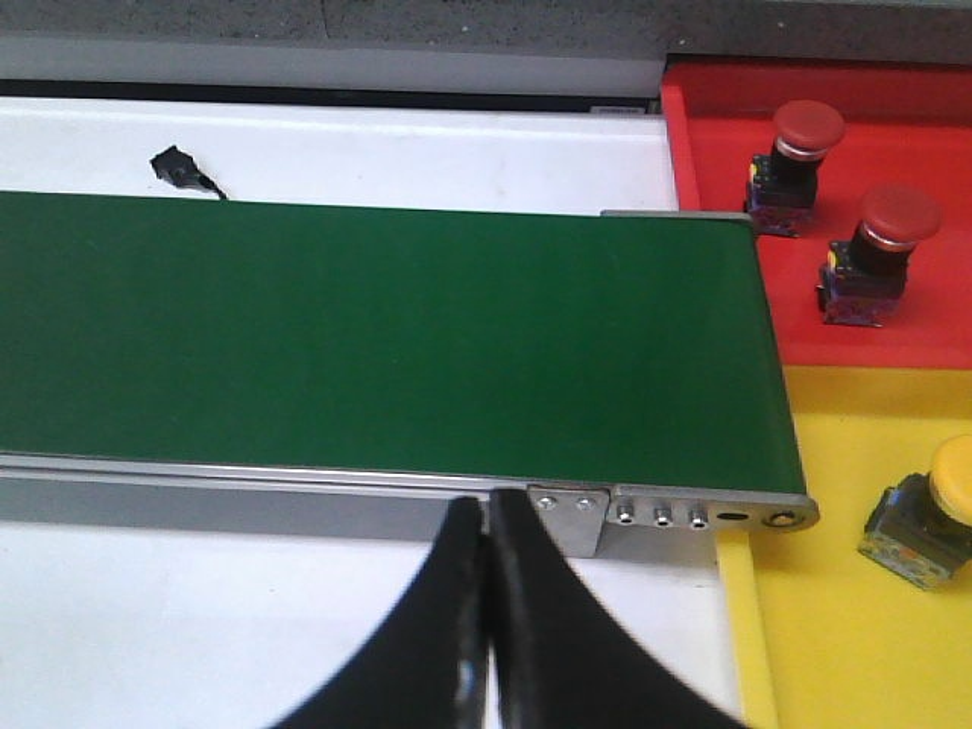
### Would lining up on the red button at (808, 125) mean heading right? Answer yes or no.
yes

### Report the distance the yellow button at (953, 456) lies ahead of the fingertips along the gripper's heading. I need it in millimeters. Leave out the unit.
161

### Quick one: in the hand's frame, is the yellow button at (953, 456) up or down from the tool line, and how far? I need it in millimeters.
71 down

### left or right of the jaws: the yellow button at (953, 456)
right

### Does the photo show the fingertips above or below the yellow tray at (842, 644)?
above

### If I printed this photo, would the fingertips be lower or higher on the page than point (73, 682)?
higher

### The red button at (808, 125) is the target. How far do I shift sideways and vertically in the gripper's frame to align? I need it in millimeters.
172 right and 40 up

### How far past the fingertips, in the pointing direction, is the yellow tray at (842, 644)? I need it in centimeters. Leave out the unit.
16.1

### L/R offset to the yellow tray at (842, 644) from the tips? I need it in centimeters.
15.0 right

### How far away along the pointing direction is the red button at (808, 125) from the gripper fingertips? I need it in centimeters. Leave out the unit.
32.9

